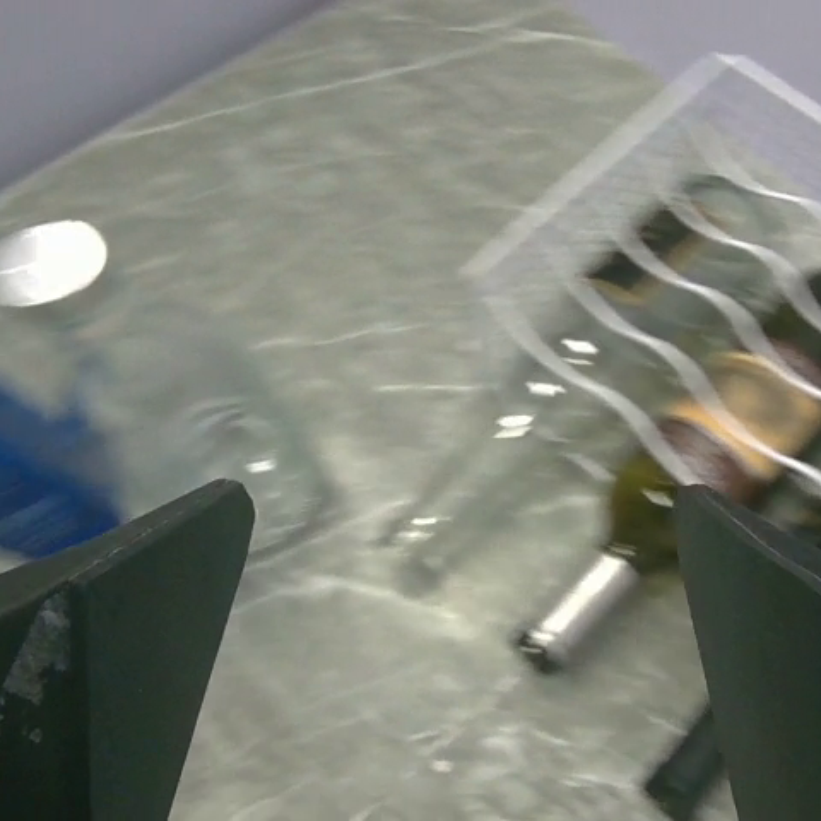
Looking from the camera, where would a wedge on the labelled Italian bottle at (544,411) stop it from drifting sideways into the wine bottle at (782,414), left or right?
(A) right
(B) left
A
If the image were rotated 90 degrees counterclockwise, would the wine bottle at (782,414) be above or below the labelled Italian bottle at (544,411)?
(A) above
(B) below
A
